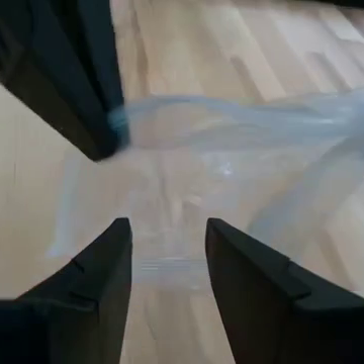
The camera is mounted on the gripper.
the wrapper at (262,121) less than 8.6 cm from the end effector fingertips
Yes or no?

no

